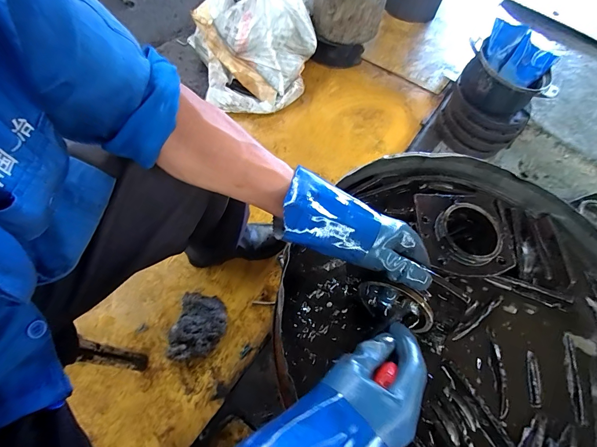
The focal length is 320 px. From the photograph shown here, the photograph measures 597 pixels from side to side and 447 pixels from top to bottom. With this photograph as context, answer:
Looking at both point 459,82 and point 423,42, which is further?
point 423,42

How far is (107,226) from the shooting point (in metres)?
0.443

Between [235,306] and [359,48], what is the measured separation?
4.117 ft

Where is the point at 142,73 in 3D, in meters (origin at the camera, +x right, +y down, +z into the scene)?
(-0.154, -0.148, 0.320)

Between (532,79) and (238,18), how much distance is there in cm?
98.4

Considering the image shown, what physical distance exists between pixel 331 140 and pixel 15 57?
3.503ft

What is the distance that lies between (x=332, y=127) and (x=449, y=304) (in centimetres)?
87.6

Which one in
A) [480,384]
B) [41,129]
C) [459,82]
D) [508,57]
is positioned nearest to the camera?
[41,129]

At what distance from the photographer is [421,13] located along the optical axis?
62.55 inches

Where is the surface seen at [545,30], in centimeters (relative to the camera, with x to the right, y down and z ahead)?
(124.7, -97.4, 163.9)

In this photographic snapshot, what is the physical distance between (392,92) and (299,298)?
1.144 meters

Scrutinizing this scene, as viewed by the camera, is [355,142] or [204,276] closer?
[204,276]

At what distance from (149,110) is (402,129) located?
3.603 ft

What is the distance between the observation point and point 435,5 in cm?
153.0

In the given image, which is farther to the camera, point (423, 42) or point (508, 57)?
point (423, 42)

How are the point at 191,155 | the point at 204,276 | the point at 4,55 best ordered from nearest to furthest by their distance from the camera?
the point at 4,55
the point at 191,155
the point at 204,276

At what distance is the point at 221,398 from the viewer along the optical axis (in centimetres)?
75.4

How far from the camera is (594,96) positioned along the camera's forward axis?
145.2cm

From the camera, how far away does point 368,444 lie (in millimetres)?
259

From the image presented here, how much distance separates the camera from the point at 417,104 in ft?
4.302

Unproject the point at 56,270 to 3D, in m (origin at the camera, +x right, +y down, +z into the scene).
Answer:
(-0.293, 0.057, 0.392)

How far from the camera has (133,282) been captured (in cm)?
86.1

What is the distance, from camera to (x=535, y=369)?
49.1 cm
